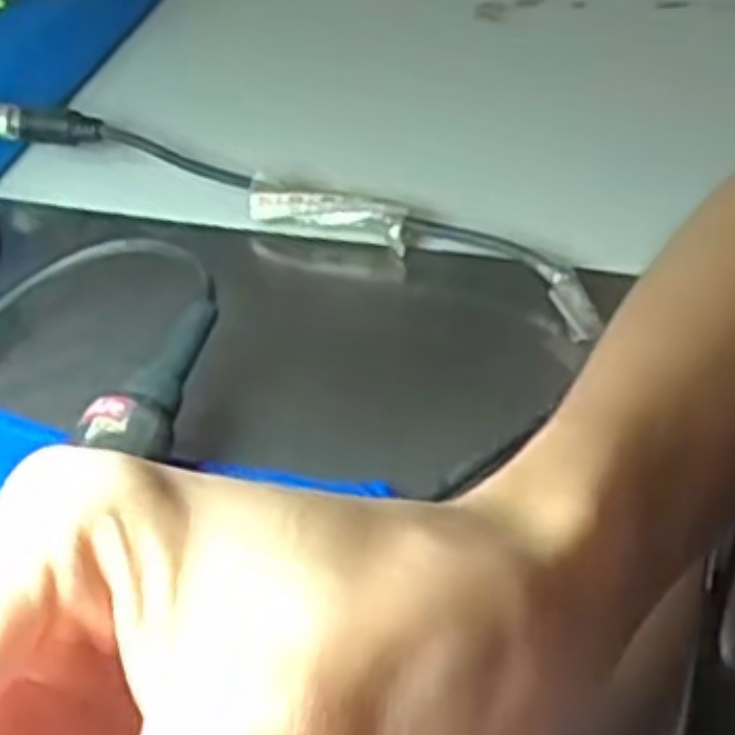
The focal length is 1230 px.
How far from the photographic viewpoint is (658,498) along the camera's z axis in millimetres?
239

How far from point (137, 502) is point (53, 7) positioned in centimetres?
43.1

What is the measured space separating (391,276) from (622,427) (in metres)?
0.219

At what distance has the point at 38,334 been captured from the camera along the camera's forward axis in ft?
1.416

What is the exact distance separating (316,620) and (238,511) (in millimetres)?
25

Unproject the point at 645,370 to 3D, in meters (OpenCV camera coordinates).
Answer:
(0.058, 0.001, 0.263)

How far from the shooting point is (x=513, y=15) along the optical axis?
614 millimetres

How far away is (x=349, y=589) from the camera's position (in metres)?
0.180

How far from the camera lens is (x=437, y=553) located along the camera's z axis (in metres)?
0.192

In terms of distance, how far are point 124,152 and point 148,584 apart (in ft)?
1.145

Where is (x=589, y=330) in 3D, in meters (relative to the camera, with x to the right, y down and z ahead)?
(0.070, -0.012, 0.400)

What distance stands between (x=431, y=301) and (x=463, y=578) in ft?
0.835

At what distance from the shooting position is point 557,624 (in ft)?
0.659

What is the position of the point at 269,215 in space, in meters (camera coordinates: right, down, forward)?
(-0.037, -0.058, 0.465)

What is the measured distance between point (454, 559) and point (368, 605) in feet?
0.065

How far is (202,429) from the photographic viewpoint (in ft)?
1.312

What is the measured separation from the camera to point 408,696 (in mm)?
173

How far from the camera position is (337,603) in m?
0.177
